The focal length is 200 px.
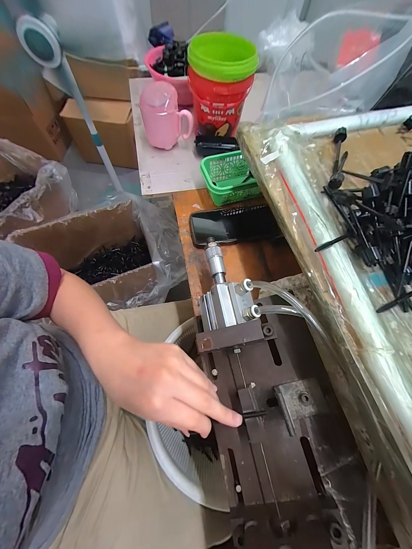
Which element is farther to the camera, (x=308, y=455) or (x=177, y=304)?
(x=177, y=304)

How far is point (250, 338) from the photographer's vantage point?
7.99 inches

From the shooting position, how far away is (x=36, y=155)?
0.85 meters

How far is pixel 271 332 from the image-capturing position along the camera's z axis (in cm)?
24.2

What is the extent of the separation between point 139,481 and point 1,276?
0.39 m

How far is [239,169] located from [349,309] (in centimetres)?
36.3

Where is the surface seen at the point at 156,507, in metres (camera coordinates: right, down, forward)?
(-0.083, 0.394, 0.336)

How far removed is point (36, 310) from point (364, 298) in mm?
356

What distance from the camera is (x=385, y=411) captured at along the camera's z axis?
0.15 meters

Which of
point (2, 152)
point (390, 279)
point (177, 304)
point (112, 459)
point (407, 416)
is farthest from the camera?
point (2, 152)

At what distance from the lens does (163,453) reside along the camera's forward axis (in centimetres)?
38.7

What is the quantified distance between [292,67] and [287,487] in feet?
2.24

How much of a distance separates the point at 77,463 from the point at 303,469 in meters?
0.31

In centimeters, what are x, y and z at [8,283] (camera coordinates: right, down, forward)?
(-21.0, 1.0, 21.1)

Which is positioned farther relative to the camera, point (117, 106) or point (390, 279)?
point (117, 106)

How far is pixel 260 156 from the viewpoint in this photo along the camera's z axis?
0.28 m

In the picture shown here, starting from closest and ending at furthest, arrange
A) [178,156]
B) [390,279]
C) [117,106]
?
[390,279], [178,156], [117,106]

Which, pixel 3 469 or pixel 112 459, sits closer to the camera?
pixel 3 469

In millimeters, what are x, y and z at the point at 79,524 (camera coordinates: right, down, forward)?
(-186, 366, 291)

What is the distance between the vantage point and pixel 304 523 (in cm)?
17.5

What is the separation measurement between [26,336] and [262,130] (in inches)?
16.13

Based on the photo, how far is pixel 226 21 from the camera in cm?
94.3

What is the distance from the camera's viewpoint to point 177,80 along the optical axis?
480 millimetres
